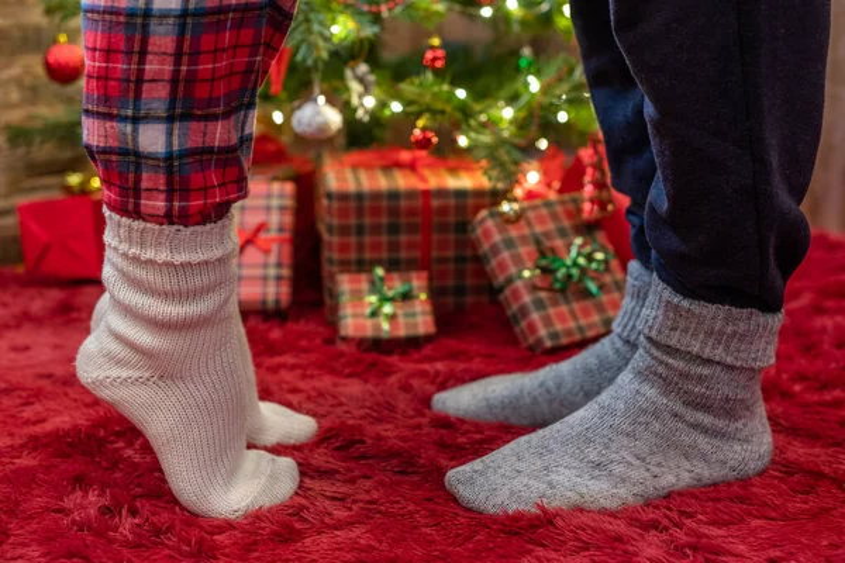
approx. length of the knitted ribbed cuff at (711,328):
4 inches
the red wrapped present at (404,221) est. width:
9 inches
the gray knit sock at (647,420) est. width:
4 inches
the gray knit sock at (647,420) len:
12 inches
deeper of the red wrapped present at (404,221) and the gray knit sock at (647,420):
The red wrapped present
measured depth of the white knit sock at (183,362):
46 inches
the knitted ribbed cuff at (711,328) range from camera:
46 inches
